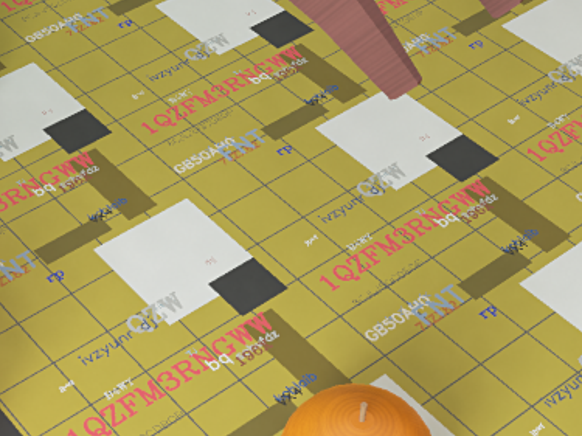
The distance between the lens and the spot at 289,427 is 51.7 cm.
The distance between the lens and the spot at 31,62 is 76.1 cm.
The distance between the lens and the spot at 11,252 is 64.6 cm.
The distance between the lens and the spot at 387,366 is 60.2 cm.
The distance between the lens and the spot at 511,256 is 65.8 cm.
